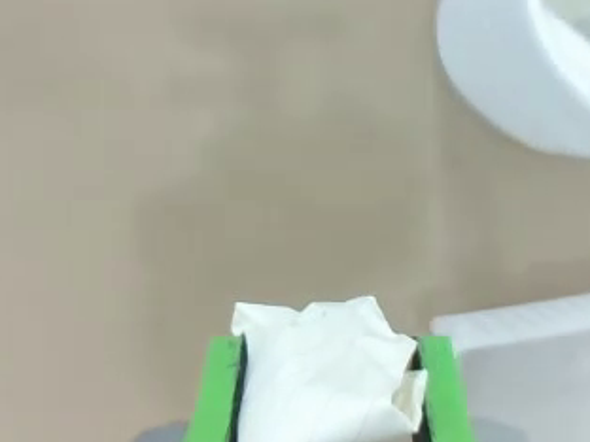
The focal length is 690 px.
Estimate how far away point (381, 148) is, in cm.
36.5
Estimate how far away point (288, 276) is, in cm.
36.5
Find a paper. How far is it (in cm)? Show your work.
Pixel: (331, 386)
Endpoints: (243, 400), (424, 389)
Apparent size = sqrt((424 - 243)**2 + (400 - 389)**2) = 181 px
Actual size ~ 3.4 cm
Distance from the camera = focal length * actual size / apparent size = 690 * 3.4 / 181 = 13.0 cm
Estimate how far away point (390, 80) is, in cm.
36.3
